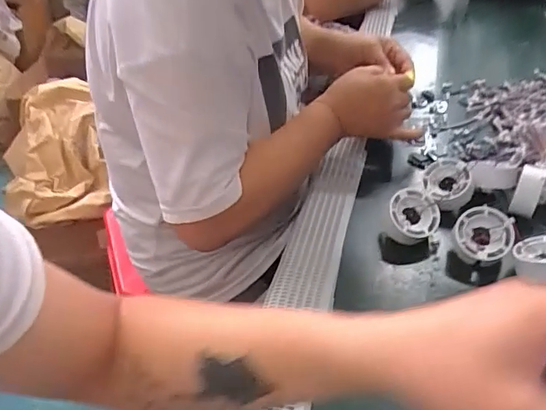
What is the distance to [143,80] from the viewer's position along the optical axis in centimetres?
45.1

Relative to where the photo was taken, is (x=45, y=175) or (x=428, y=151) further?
(x=45, y=175)

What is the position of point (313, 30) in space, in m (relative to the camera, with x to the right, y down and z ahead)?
(0.060, -0.259, 0.719)

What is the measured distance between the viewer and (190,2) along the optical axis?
19.56 inches

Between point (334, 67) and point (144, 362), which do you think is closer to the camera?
point (144, 362)

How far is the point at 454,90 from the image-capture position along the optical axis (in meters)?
0.76

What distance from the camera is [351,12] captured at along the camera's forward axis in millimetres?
1091

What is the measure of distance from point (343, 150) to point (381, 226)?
0.442 ft

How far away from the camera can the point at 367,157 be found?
2.081ft

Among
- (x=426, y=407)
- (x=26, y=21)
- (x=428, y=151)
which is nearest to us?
(x=426, y=407)

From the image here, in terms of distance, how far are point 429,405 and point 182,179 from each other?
329 mm

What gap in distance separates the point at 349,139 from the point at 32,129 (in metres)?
0.94

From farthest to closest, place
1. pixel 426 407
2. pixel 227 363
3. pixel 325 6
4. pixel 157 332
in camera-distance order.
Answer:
pixel 325 6
pixel 157 332
pixel 227 363
pixel 426 407

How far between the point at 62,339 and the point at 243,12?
341 millimetres

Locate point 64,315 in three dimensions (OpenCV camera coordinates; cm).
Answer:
(-14.4, 7.6, 33.9)

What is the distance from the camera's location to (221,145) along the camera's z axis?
48.2 centimetres

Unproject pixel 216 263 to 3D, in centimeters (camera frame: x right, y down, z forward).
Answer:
(-8.0, 8.3, 69.0)

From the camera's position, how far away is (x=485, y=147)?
636mm

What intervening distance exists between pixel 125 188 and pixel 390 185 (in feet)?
1.14

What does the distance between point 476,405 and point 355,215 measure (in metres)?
0.33

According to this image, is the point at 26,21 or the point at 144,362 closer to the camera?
the point at 144,362

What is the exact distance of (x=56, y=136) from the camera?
1.21m

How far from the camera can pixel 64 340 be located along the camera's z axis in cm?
34.0
